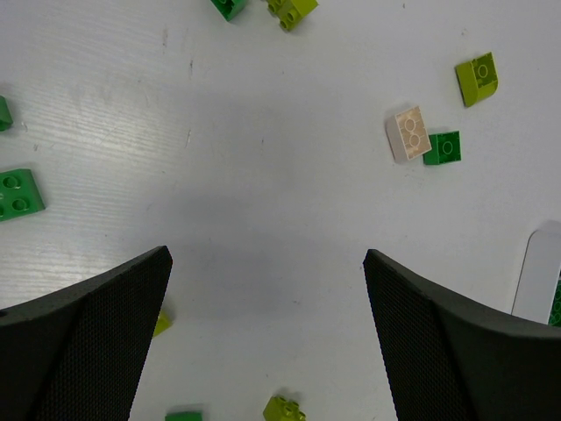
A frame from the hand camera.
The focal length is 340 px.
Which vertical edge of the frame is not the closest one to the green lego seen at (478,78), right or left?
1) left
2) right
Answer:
1
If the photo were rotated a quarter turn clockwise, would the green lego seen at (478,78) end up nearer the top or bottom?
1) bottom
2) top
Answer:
1
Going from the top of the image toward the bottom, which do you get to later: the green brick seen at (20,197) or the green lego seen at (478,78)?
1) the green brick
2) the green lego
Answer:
1
